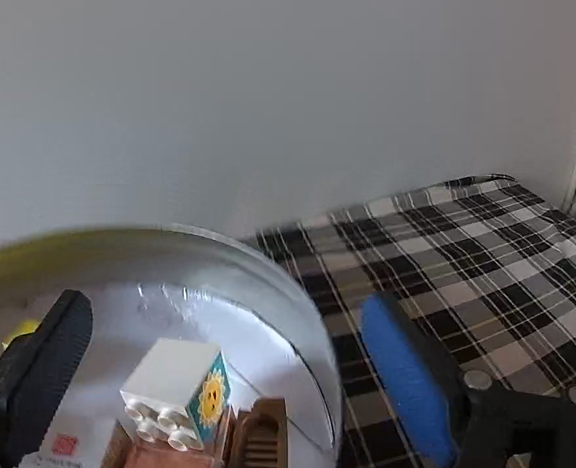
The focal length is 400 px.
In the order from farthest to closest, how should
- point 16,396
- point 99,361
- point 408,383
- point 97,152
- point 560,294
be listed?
point 97,152, point 560,294, point 99,361, point 408,383, point 16,396

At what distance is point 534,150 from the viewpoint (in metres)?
0.433

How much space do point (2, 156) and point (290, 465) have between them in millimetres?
321

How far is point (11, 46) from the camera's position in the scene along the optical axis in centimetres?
23.8

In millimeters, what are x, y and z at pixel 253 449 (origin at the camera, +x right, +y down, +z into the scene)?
(-11, 94, 156)

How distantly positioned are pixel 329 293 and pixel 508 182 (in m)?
0.285

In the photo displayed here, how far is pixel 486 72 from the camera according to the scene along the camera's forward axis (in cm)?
36.3

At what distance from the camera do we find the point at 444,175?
40.6cm

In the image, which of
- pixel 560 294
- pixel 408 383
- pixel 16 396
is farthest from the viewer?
pixel 560 294

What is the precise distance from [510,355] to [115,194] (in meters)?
0.325

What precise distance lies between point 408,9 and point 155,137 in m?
0.253

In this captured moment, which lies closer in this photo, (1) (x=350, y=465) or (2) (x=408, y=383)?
(2) (x=408, y=383)

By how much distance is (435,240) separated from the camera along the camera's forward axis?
0.332 m

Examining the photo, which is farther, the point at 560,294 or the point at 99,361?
the point at 560,294

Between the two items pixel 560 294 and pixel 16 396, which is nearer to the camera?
pixel 16 396

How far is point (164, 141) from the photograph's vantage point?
0.312 metres

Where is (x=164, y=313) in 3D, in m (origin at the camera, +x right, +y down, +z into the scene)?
(-0.081, 0.055, 0.256)

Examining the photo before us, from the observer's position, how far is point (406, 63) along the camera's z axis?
336mm

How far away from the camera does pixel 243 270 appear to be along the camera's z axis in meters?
0.229

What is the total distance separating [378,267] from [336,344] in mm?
89

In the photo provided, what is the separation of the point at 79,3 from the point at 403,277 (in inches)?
12.78

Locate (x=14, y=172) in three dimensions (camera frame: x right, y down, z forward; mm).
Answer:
(-235, -49, 286)

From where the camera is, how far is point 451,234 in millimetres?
340
